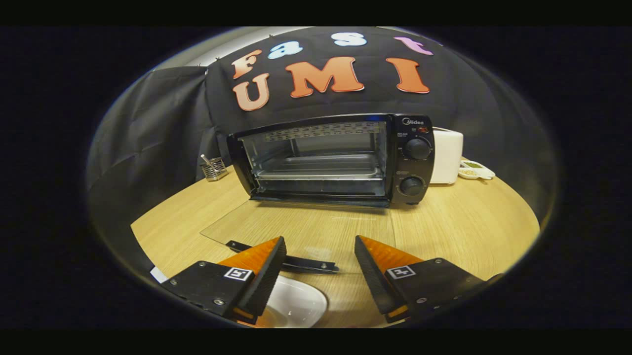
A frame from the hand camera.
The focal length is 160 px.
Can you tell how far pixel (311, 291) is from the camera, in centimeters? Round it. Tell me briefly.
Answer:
The estimated depth of pixel (311, 291) from the camera is 14 cm.
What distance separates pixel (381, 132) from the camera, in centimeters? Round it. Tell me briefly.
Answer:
From where the picture was taken, pixel (381, 132) is about 23 cm away.
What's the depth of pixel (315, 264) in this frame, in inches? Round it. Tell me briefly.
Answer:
The camera sees pixel (315, 264) at a depth of 6 in.
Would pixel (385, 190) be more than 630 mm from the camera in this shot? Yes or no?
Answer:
no
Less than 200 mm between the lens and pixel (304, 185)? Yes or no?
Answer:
no
